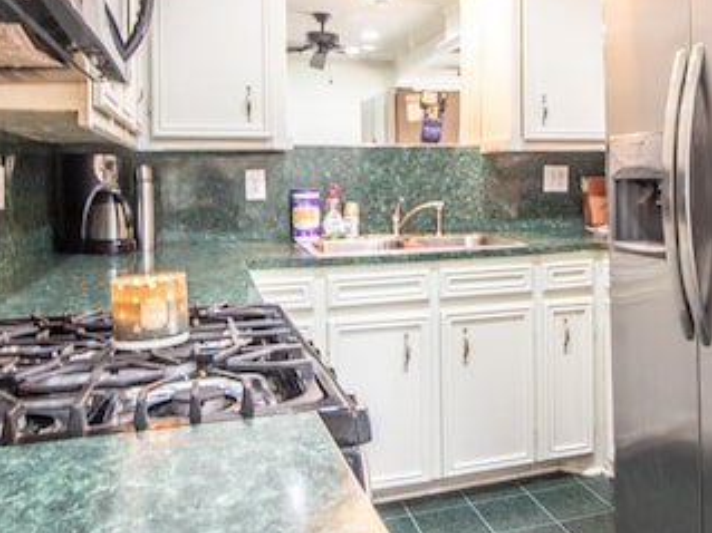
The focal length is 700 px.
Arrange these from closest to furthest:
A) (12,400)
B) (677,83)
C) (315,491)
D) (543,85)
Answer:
(315,491), (12,400), (677,83), (543,85)

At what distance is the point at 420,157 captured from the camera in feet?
10.1

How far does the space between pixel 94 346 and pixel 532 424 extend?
74.4 inches

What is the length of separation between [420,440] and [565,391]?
1.93ft

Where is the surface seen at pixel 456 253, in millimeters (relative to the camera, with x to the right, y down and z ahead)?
(362, -50, 2464)

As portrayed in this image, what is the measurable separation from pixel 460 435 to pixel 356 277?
2.31 feet

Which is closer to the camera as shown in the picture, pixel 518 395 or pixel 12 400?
pixel 12 400

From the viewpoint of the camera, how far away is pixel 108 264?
2216mm

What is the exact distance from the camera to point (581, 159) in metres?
3.14

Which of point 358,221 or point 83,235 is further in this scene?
point 358,221

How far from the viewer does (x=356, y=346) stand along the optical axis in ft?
7.99

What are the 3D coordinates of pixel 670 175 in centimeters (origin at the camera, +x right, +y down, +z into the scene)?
(69, -20, 146)

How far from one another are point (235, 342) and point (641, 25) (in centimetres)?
126

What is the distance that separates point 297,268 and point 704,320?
4.29 feet

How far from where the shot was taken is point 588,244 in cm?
253

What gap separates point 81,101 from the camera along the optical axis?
1422 mm

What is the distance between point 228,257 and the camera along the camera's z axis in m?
2.39

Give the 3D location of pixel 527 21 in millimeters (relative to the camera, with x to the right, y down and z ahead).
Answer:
(708, -1010, 2752)

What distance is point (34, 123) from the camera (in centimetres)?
161

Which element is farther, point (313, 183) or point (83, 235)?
point (313, 183)

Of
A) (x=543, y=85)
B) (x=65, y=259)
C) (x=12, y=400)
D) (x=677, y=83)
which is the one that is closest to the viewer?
(x=12, y=400)

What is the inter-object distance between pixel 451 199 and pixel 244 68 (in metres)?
1.06

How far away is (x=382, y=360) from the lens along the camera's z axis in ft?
8.08
